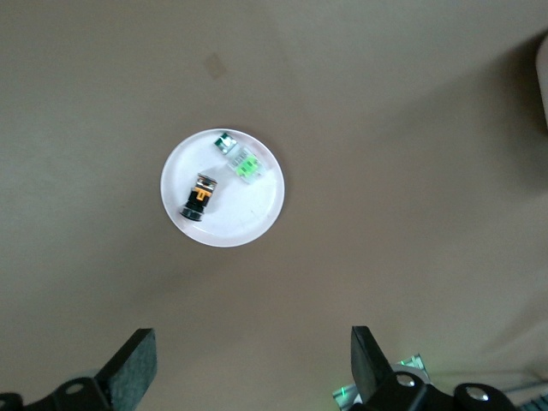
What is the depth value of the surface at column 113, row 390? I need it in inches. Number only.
4.4
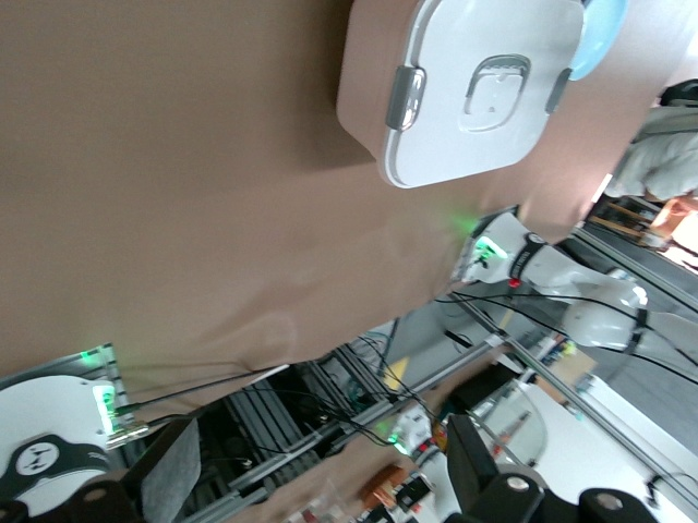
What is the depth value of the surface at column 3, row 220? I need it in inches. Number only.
16.7
